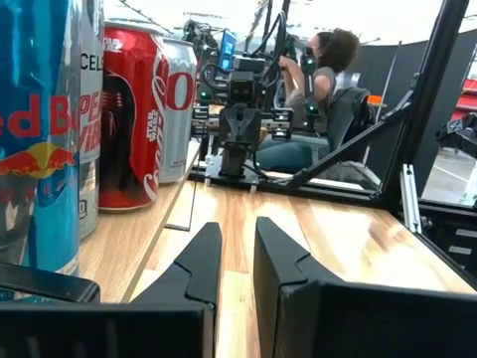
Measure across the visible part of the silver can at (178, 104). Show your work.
Real size ≈ 12.3 cm
Edge pixels: (176, 180), (181, 40)
Size in the image = sqrt((181 - 176)^2 + (180 - 40)^2) = 140 px
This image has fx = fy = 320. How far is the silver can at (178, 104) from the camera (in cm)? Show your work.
Depth = focal length * real size / size in the image = 320 * 12.3 / 140 = 28.1 cm
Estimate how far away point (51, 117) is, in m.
0.110
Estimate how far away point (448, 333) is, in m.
0.035
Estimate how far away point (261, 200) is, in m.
0.701
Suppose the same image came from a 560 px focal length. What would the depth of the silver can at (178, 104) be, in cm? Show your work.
Depth = focal length * real size / size in the image = 560 * 12.3 / 140 = 49.2 cm
